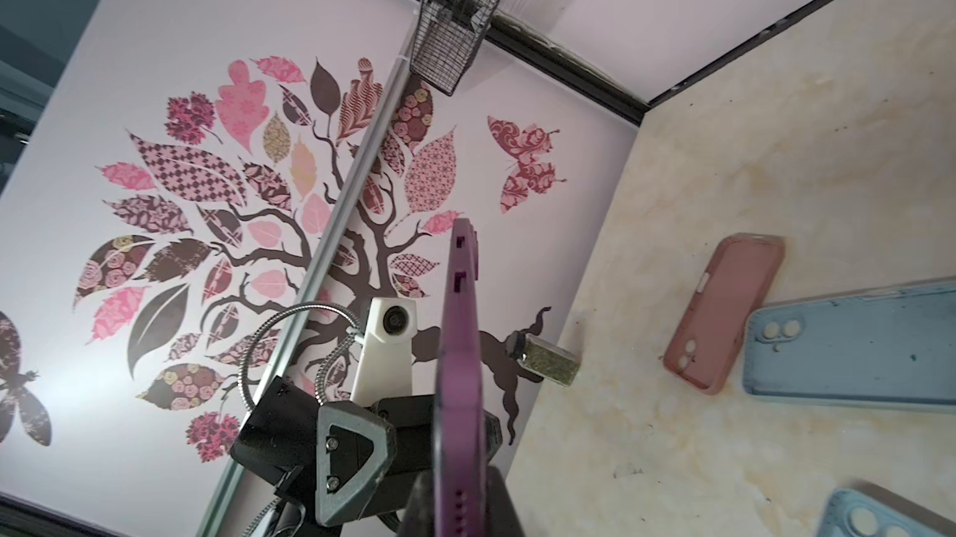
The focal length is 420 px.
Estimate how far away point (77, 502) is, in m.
0.673
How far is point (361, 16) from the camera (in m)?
0.763
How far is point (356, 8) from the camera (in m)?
0.762
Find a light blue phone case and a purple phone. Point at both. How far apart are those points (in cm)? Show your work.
Light blue phone case: at (894, 347), depth ≈ 27.1 cm
Purple phone: at (460, 479), depth ≈ 6.6 cm
Gap in the image plane ≈ 28.6 cm
Depth gap = 27.1 − 6.6 = 20.5 cm
Total distance = √(gap in the image plane² + depth gap²) = √(28.6² + 20.5²) = 35.2 cm
